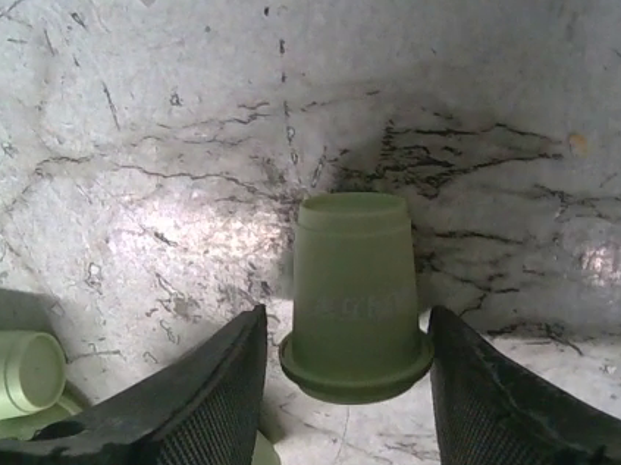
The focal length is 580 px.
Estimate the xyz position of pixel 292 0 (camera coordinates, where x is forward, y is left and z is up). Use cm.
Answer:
(12.6, 0.4, 5.0)

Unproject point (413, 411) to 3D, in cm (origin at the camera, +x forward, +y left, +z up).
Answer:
(16.6, -3.0, -5.3)

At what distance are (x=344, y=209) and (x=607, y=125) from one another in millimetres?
58

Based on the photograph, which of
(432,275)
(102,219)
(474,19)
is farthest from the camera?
(102,219)

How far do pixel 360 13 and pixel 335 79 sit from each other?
0.015m

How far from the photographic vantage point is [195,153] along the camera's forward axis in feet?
0.489

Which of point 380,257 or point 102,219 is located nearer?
point 380,257

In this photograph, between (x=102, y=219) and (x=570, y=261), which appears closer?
(x=570, y=261)

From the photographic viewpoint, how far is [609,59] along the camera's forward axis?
112 mm

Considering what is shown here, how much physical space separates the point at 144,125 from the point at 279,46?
0.138ft

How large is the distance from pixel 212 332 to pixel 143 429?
9.7 centimetres

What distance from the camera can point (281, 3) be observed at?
127mm

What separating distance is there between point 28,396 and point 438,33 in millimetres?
153

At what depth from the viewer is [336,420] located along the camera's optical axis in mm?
176

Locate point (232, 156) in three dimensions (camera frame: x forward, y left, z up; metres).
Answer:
(0.146, 0.019, 0.019)

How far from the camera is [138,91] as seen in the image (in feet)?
0.479

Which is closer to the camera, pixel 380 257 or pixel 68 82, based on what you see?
pixel 380 257

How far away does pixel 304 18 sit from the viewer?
12.7 centimetres

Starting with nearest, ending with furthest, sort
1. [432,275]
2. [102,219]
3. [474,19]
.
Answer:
[474,19], [432,275], [102,219]

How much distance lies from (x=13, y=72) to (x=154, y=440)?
12.0 cm

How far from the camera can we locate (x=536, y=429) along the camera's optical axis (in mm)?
72

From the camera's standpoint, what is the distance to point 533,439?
0.067m

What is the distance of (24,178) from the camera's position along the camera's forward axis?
6.63 inches
